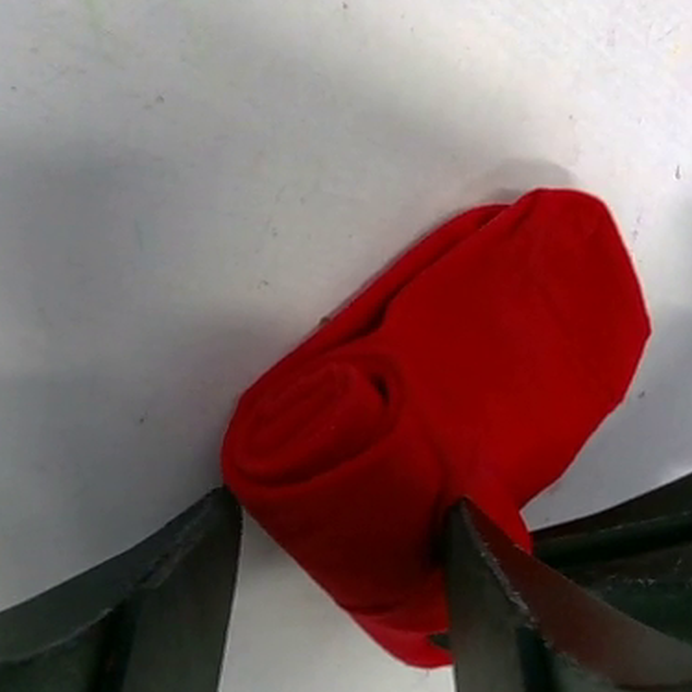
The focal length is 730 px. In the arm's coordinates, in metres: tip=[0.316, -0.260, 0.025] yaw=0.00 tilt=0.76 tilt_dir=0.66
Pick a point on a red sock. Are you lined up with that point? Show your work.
Red sock: at (464, 379)
Spot straight below the gripper: (339, 507)
Gap right in the picture ≈ 0.030 m
Gap up in the picture ≈ 0.022 m
Picture right, in the arm's axes = (cos(yaw), sin(yaw)) = (cos(0.00), sin(0.00)) = (1.000, 0.000)
Picture up, in the arm's axes = (-sin(yaw), cos(yaw)) = (0.000, 1.000)
Move = gap right × picture right + gap up × picture up = 0.030 × (1.000, 0.000) + 0.022 × (0.000, 1.000) = (0.030, 0.022) m
New position = tip + move = (0.316, -0.260) + (0.030, 0.022) = (0.346, -0.238) m
Length of the move = √(0.030² + 0.022²) = 0.037 m
Lined up (within 0.02 m)? 0.037 ≥ 0.02, so no
